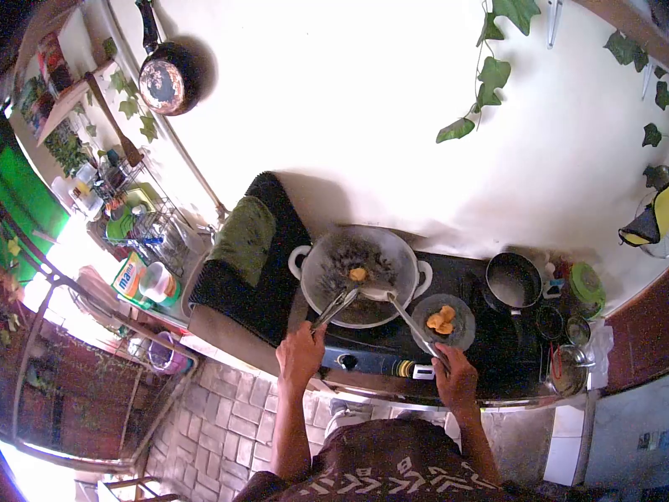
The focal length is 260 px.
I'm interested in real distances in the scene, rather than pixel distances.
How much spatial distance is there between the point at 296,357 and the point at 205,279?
0.248 meters

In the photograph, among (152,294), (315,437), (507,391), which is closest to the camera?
(507,391)

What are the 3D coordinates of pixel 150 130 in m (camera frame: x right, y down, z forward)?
(-0.570, -0.374, 0.579)

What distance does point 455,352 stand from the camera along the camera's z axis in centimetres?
46.0

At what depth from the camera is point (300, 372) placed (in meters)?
0.424

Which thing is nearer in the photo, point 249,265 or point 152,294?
point 249,265

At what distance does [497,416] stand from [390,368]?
1108mm

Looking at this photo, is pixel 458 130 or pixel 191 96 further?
pixel 191 96

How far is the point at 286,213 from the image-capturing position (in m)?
0.724

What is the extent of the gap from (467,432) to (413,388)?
312mm

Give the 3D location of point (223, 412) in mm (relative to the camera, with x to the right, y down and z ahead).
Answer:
(-761, 1075, 1363)

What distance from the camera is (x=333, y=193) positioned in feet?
2.448

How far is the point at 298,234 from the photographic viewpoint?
74.2cm

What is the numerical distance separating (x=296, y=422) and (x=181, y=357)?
4.878 feet

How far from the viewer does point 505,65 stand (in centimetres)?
21.8

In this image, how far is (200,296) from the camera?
47.7 centimetres

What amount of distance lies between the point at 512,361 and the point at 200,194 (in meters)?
1.288

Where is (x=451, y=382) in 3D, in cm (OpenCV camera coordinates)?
(22.6, 25.6, 41.6)

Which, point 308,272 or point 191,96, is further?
point 308,272

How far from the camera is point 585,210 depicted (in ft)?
1.672

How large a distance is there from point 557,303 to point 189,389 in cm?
216.8

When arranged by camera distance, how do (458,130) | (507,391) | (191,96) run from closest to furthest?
(458,130) < (191,96) < (507,391)

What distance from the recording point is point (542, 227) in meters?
0.599
